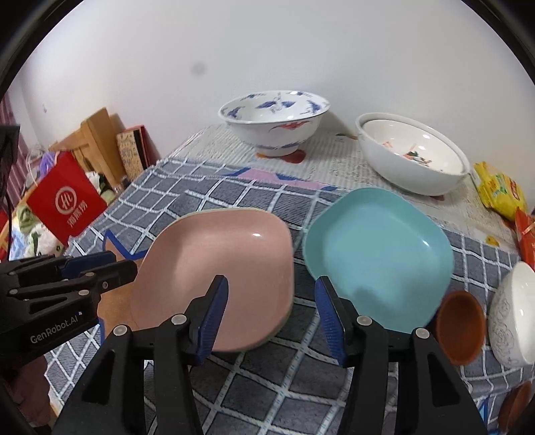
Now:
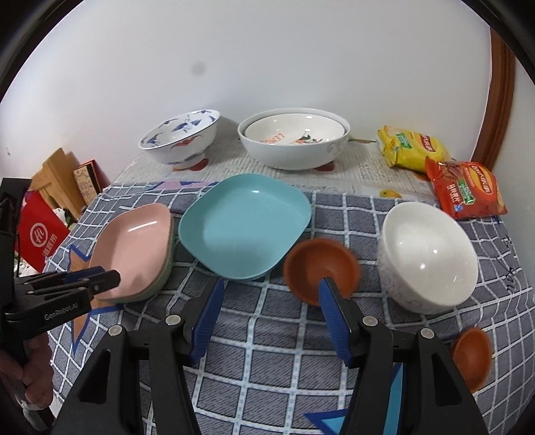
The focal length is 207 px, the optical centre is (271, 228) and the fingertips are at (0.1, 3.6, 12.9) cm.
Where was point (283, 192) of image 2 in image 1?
[417, 221]
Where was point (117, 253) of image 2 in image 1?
[184, 261]
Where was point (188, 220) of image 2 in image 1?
[313, 238]
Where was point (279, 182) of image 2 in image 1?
[414, 209]
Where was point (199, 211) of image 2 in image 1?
[324, 226]
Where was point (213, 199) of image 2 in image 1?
[342, 213]
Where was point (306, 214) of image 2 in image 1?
[446, 257]
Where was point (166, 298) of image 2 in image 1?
[284, 351]
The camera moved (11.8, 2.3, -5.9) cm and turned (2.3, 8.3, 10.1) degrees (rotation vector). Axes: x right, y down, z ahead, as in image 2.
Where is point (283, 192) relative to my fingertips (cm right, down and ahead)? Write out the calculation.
In image 1: (417, 221)
Lens distortion: too large to triangulate
Depth by eye ≈ 26.6 cm
Right of the camera = (x − centre x) × depth / focal length = (283 − 271) × 26.6 / 207 = 1.5 cm
Down from the camera = (y − centre y) × depth / focal length = (192 − 228) × 26.6 / 207 = -4.6 cm
From the fingertips = (right, down, depth) − fingertips = (1.5, -4.6, 26.6) − (0.1, 3.6, 12.9) = (1.4, -8.2, 13.7) cm
Between the fingers? no
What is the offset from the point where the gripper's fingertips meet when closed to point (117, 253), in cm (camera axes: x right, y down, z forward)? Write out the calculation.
In image 1: (184, 261)
Lens distortion: too large to triangulate
Depth by eye ≈ 24.8 cm
Right of the camera ≈ -23.3 cm
Down from the camera ≈ 3.9 cm
From the fingertips = (right, down, depth) − fingertips = (-23.3, 3.9, 24.8) − (0.1, 3.6, 12.9) = (-23.4, 0.3, 11.9) cm
Between the fingers? no
